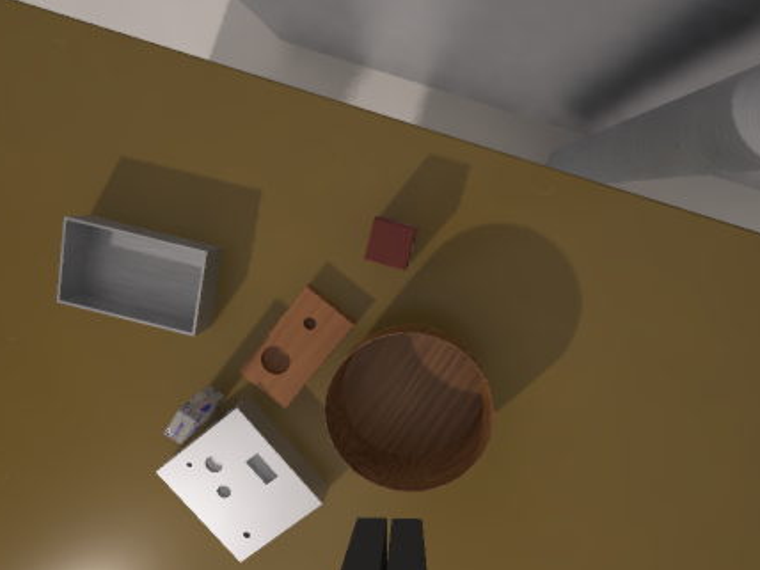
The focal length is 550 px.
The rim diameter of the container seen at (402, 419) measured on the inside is 5.1 inches.
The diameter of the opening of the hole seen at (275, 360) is 1.0 inches.
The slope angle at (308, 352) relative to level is 0 deg.
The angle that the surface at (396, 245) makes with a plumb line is 90 deg.
